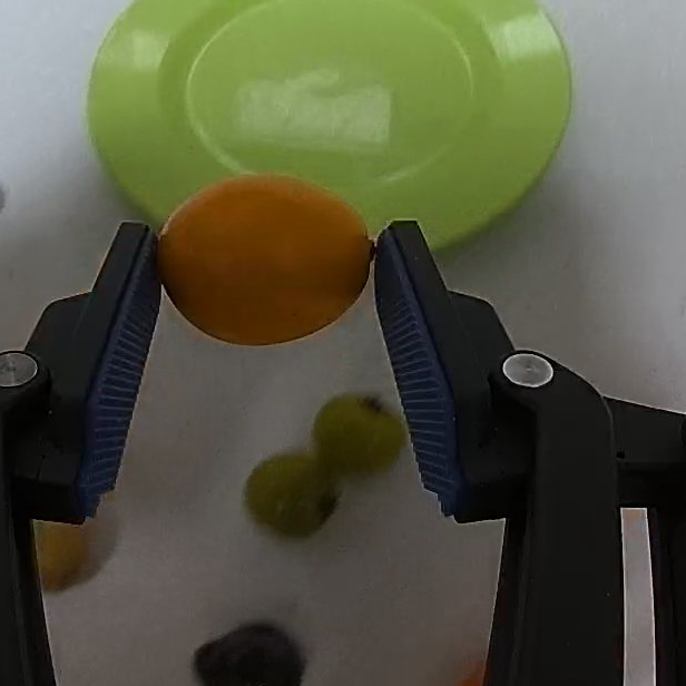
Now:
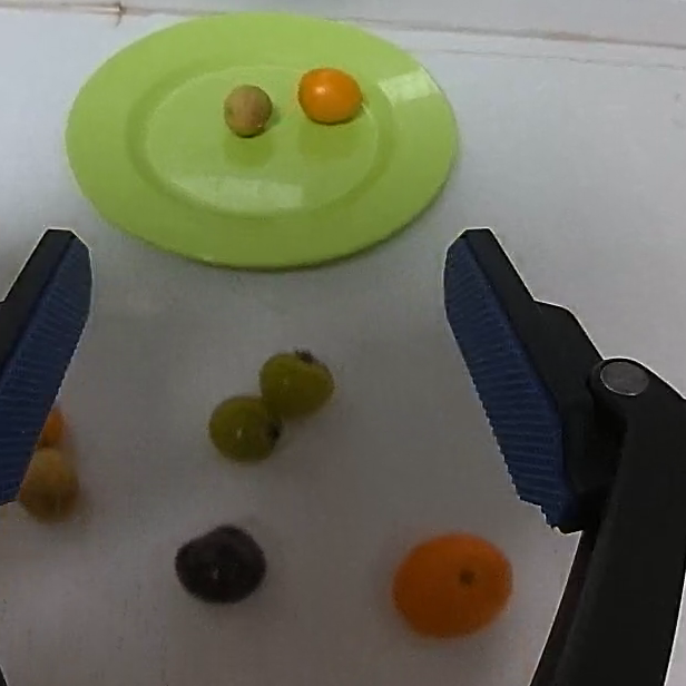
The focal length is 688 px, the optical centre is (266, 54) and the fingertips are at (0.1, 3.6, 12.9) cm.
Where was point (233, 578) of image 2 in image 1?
out of view
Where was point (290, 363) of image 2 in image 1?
[349, 413]
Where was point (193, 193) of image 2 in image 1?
[247, 153]
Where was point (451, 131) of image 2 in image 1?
[563, 70]
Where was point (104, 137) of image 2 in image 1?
[137, 87]
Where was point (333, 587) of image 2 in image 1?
out of view
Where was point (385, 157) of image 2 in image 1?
[486, 102]
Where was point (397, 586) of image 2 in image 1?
out of view
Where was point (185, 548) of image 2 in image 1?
[206, 648]
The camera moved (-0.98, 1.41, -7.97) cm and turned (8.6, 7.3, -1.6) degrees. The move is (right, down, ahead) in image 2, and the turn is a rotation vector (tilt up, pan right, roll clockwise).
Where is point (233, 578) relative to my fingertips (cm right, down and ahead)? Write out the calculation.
In image 1: out of view, so can't triangulate
Depth: about 17.8 cm
Right of the camera: about -1.1 cm
Down from the camera: about 17.2 cm
From the fingertips = (right, down, depth) - fingertips = (-1.1, 17.2, 17.8) - (0.1, 3.6, 12.9) = (-1.2, 13.6, 4.9) cm
Between the fingers? no
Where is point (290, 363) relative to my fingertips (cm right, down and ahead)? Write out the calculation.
In image 1: (349, 413)
Lens distortion: significant, but it mostly cancels in the depth
Corrected for the turn = (349, 413) rotated by (-8.6, -7.3, 1.6) degrees = (252, 555)
Shift in y = 555 - 363 = 192 px
Pixels from centre = 555 - 54 = 501 px
Depth = (focal length * move down - pixels from centre * move ahead) / shift = (688 * 1.41 - 501 * (-7.97)) / 192 = (970.08 - (-3992.97)) / 192 = 4963.05 / 192 = 25.8 cm
Right of the camera: about 1.0 cm
Down from the camera: about 12.5 cm
From the fingertips = (right, down, depth) - fingertips = (1.0, 12.5, 25.8) - (0.1, 3.6, 12.9) = (0.9, 8.9, 12.9) cm
Between the fingers? no
